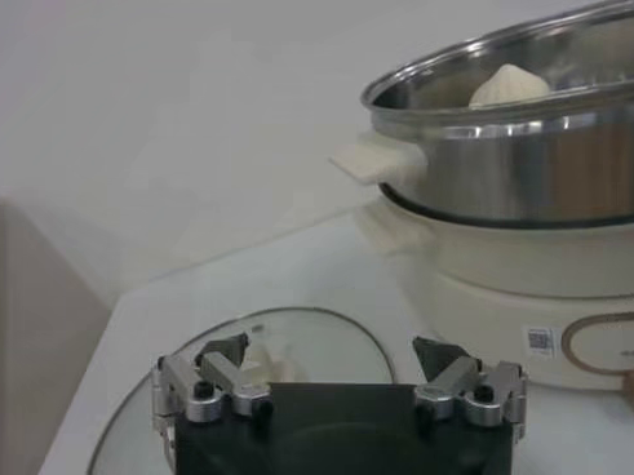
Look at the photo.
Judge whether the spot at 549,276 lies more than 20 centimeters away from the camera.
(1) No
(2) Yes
(2)

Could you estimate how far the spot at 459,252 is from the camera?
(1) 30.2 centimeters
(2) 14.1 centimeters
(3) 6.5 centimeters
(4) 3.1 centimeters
(1)

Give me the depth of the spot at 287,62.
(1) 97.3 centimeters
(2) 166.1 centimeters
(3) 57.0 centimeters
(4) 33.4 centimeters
(3)

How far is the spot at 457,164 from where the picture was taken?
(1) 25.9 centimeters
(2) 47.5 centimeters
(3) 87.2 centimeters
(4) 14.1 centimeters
(1)

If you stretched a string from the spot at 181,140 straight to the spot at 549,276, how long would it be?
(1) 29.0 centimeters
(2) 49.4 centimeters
(2)

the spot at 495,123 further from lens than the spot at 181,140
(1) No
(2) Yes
(1)

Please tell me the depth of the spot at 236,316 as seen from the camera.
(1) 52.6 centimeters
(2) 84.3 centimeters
(1)

